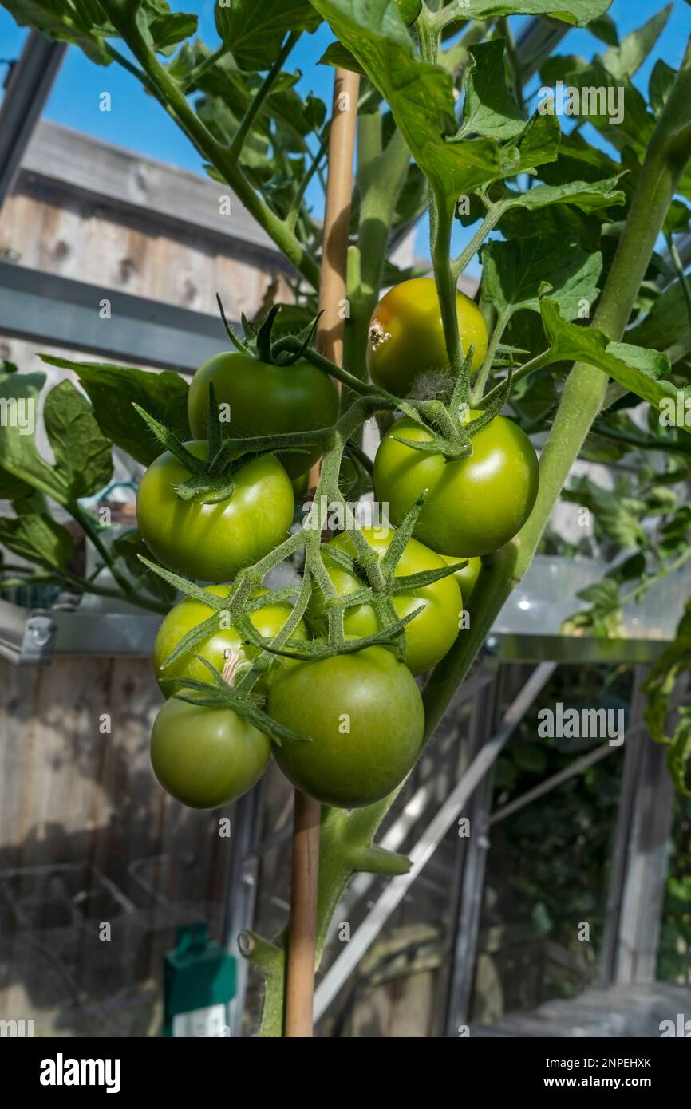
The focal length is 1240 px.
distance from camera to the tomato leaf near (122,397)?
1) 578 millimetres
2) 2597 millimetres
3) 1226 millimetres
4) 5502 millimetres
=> 1) 578 millimetres
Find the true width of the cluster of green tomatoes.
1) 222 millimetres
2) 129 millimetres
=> 2) 129 millimetres
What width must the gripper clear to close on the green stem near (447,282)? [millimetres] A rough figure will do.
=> 7 millimetres
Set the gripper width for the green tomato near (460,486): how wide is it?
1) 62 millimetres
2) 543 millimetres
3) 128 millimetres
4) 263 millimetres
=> 1) 62 millimetres
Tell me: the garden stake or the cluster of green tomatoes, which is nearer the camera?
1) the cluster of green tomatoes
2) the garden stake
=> 1) the cluster of green tomatoes
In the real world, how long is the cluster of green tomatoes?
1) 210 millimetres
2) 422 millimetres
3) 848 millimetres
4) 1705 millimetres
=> 1) 210 millimetres
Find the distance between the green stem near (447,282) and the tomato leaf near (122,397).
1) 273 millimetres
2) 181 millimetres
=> 2) 181 millimetres
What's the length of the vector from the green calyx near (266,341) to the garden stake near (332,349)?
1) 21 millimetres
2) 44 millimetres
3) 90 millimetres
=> 3) 90 millimetres
